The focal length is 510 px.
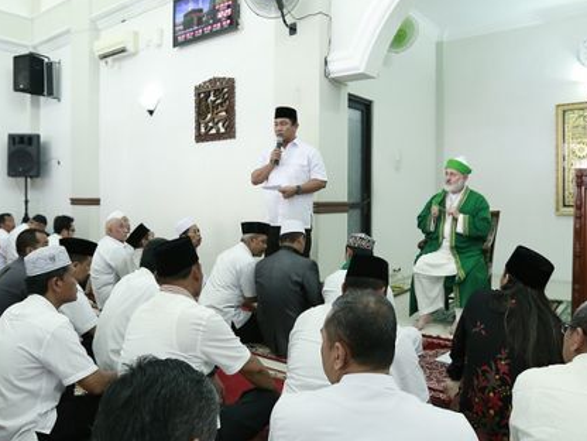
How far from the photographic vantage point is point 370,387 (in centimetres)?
108

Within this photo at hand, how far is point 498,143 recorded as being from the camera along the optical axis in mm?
6745

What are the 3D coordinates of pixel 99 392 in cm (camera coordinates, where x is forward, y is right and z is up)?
(205, -77, -68)

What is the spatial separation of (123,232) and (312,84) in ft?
7.04

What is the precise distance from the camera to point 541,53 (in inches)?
253

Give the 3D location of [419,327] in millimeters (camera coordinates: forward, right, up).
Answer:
(4134, 1012, -849)

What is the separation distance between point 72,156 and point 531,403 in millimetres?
6416

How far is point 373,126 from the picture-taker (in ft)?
19.6

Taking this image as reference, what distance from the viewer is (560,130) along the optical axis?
20.4ft

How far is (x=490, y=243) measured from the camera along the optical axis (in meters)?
4.88

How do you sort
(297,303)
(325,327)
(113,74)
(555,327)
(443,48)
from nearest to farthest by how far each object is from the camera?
1. (325,327)
2. (555,327)
3. (297,303)
4. (113,74)
5. (443,48)

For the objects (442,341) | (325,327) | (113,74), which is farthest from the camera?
(113,74)

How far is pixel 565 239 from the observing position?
20.5ft

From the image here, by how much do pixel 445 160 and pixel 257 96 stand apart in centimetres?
355

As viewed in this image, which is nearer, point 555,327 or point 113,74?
point 555,327

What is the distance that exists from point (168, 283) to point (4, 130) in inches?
244

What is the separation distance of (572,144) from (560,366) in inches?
223

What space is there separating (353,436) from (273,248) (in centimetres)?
293

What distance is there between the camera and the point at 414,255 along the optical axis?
273 inches

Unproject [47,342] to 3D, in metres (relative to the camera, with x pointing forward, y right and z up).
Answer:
(1.92, -0.92, -0.45)

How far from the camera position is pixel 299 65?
13.6 ft

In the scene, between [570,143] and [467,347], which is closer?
[467,347]
